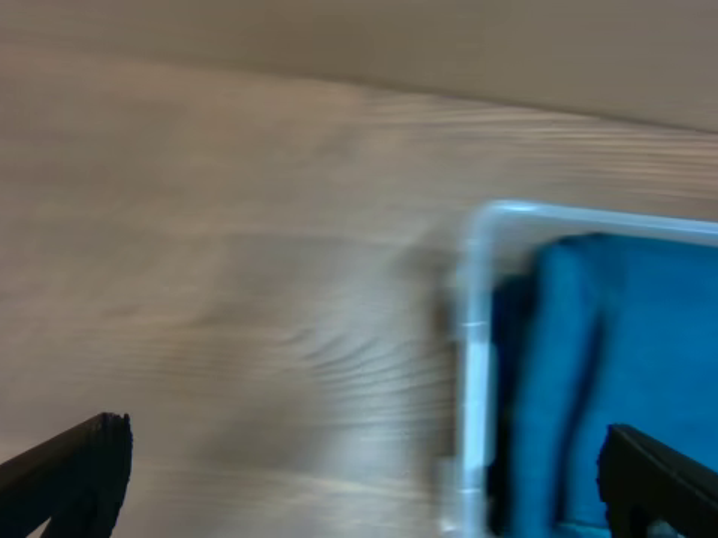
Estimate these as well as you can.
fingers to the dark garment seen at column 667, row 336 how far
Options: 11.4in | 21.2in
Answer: 11.4in
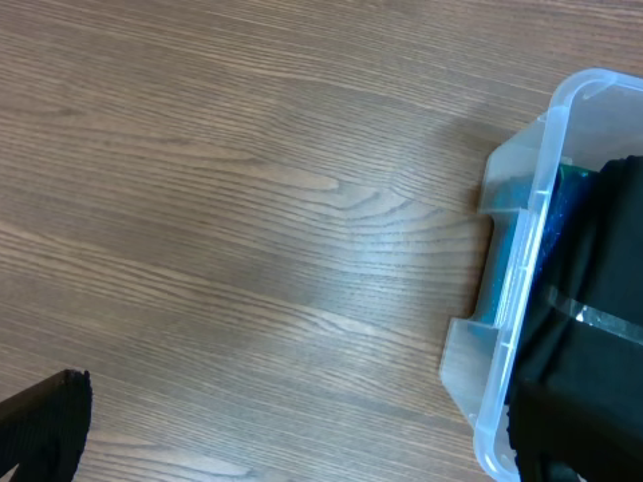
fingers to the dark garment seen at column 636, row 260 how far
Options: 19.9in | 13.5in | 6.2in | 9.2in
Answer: 13.5in
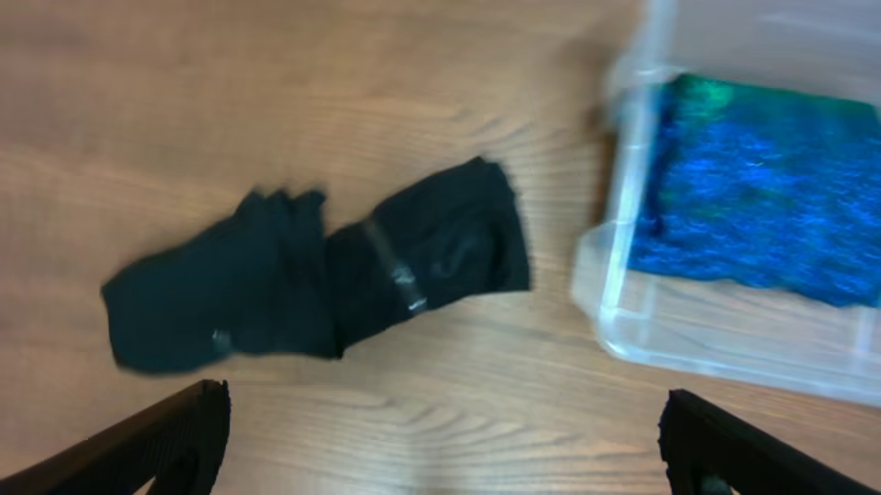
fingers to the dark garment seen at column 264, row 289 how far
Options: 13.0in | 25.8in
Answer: 13.0in
